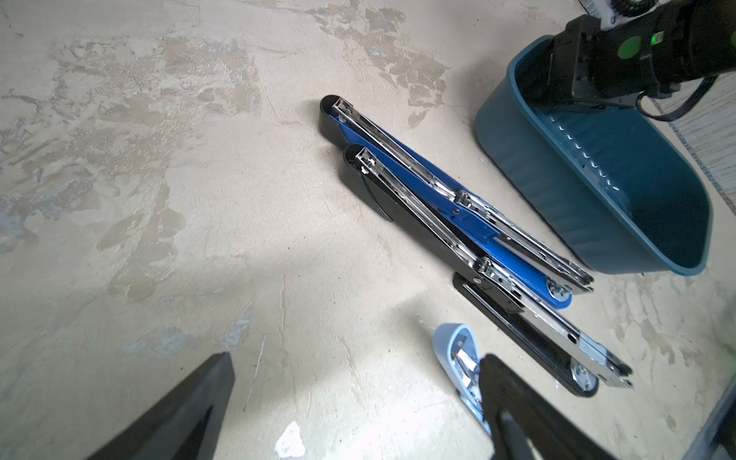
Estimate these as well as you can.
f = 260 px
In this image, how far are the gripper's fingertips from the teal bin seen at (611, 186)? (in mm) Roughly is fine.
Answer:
421
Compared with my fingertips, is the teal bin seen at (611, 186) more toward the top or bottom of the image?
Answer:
top
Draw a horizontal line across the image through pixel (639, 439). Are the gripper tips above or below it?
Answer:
above
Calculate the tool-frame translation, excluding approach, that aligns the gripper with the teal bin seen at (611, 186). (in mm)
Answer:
337 to the right, then 23 down
